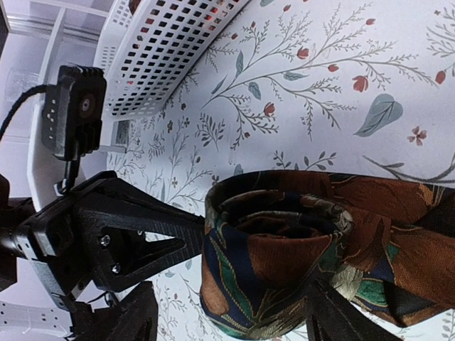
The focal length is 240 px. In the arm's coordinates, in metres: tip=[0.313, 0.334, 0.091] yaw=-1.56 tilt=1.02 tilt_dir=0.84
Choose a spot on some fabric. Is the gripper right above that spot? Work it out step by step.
Fabric: at (285, 229)
Spot straight below the gripper: (232, 292)
Gap right in the picture: about 0.002 m
Gap up in the picture: about 0.025 m
Picture right, in the arm's axes = (cos(yaw), sin(yaw)) = (cos(-1.56), sin(-1.56)) = (0.011, -1.000)
Picture up, in the arm's axes = (-sin(yaw), cos(yaw)) = (1.000, 0.011)
Move = gap right * picture right + gap up * picture up = 0.002 * (0.011, -1.000) + 0.025 * (1.000, 0.011) = (0.025, -0.002) m
Goal = tip + move = (0.313, 0.334) + (0.025, -0.002) = (0.338, 0.332) m
Length of the move = sqrt(0.025^2 + (-0.002)^2) = 0.025 m
Lined up (within 0.02 m)? 0.025 >= 0.02, so no
